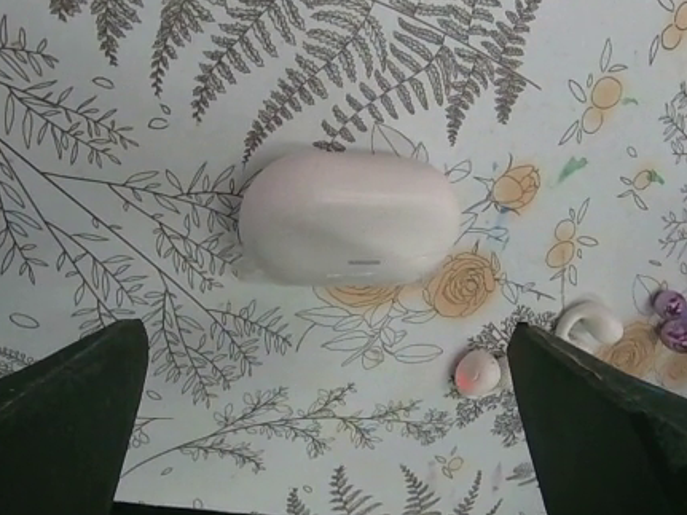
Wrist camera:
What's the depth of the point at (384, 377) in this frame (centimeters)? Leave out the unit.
23.5
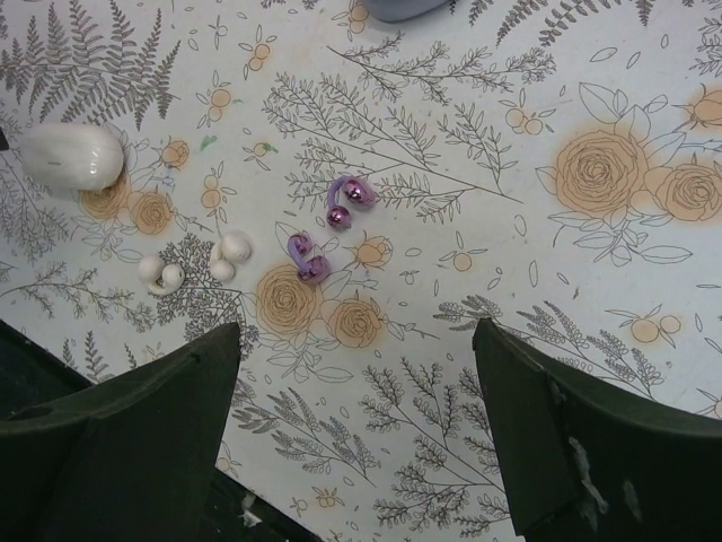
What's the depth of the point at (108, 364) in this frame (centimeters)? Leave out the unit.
27.9
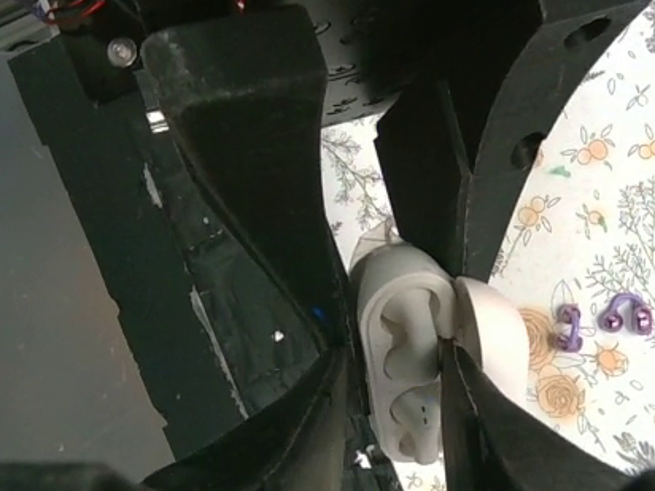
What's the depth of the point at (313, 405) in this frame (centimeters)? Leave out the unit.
10.2
